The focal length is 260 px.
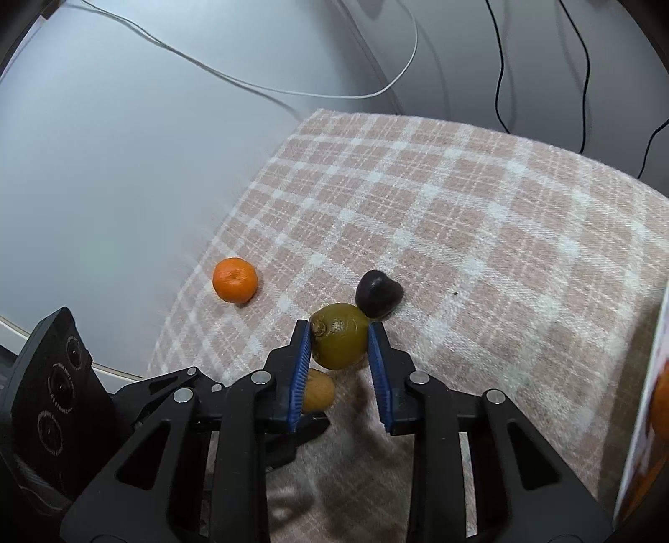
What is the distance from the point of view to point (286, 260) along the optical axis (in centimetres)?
19.8

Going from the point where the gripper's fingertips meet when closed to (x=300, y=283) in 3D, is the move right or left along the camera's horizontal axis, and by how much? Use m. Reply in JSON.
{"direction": "left", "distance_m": 0.026}

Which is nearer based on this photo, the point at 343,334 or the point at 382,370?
the point at 382,370

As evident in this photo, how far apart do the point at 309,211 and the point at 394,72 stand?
1.058 ft

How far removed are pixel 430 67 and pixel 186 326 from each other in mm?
469

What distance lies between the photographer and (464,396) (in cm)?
7.2

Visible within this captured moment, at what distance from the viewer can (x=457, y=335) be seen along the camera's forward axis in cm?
11.3

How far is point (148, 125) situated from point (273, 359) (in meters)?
0.264

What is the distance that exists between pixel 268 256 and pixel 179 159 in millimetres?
157

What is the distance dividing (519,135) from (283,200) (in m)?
0.360

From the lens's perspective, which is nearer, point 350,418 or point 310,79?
point 350,418

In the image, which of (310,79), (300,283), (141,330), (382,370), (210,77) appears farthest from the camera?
(310,79)

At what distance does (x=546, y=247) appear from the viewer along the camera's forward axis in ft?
0.340

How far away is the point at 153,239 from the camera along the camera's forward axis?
9.35 inches

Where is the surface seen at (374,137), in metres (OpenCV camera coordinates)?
(0.034, -0.114, 0.210)

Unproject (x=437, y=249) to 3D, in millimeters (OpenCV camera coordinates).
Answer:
(57, -8, 138)

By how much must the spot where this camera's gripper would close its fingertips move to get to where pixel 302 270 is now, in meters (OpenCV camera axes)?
(-0.025, -0.032, 0.055)

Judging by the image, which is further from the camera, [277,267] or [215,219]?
[215,219]

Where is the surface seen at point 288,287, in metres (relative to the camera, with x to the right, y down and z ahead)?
(-0.035, 0.017, 0.184)

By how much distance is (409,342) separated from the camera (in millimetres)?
125

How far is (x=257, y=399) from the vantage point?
0.070 meters

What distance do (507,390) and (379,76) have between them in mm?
463

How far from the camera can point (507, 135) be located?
0.140 meters

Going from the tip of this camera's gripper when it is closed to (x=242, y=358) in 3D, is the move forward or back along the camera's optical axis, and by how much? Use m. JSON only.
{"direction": "forward", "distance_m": 0.046}

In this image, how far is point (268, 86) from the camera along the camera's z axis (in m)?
0.255

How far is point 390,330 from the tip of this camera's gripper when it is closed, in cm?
2.8

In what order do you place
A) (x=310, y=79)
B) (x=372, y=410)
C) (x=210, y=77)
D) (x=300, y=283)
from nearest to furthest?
1. (x=372, y=410)
2. (x=300, y=283)
3. (x=210, y=77)
4. (x=310, y=79)
